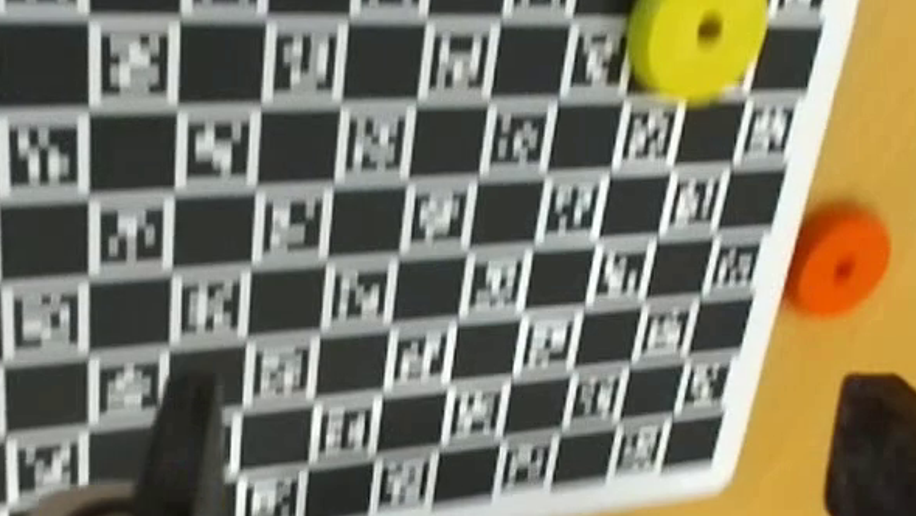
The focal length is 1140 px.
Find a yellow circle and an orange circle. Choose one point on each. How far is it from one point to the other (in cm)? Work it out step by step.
Yellow circle: pixel (702, 10), depth ≈ 28.4 cm
Orange circle: pixel (840, 266), depth ≈ 36.1 cm
Difference across the image ≈ 9.5 cm
Depth difference = 36.1 - 28.4 = 7.7 cm
Total distance = √(difference across the image² + depth difference²) = √(9.5² + 7.7²) = 12.2 cm
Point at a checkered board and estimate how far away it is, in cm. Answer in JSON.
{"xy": [129, 95], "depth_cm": 25.2}
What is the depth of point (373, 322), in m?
0.298
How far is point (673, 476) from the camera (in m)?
0.359
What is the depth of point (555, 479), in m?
0.342
